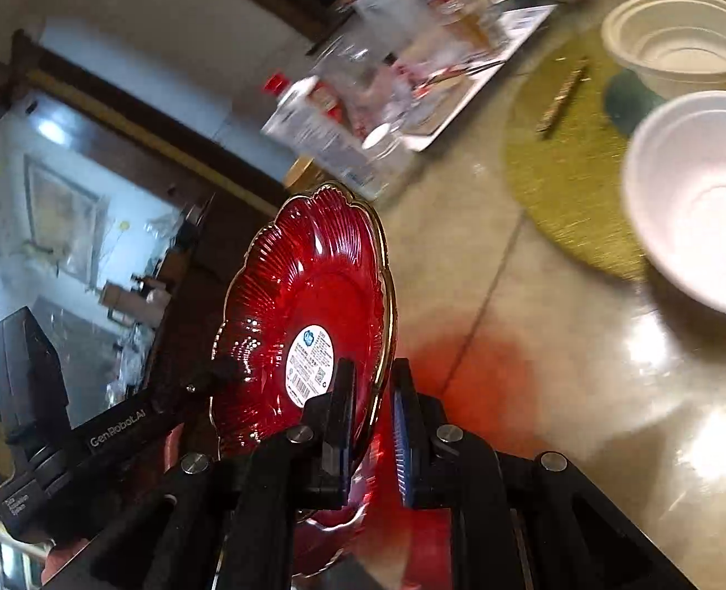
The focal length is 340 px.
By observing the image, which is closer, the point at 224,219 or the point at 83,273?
the point at 224,219

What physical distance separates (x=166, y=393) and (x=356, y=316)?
10.4 centimetres

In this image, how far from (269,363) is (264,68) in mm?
1657

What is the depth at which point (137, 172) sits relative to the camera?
126.6 centimetres

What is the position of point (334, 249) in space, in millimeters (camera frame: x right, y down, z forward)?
(-15, -23, 171)

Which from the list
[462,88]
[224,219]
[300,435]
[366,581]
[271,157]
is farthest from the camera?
[271,157]

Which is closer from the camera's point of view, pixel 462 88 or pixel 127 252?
pixel 462 88

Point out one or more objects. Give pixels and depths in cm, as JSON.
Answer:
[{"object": "green-gold mat", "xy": [568, 170], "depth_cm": 21.4}]

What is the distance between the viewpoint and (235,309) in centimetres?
20.9

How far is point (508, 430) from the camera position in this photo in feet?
0.656

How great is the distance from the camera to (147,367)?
973mm

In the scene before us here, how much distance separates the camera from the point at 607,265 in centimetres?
17.0

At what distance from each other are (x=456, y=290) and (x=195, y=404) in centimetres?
22.0

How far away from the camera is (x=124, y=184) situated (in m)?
1.228

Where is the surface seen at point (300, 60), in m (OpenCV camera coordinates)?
(-0.295, -1.088, 1.302)

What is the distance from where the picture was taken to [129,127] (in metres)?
1.190

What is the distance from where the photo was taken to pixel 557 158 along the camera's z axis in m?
0.225

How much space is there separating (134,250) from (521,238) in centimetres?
140.3
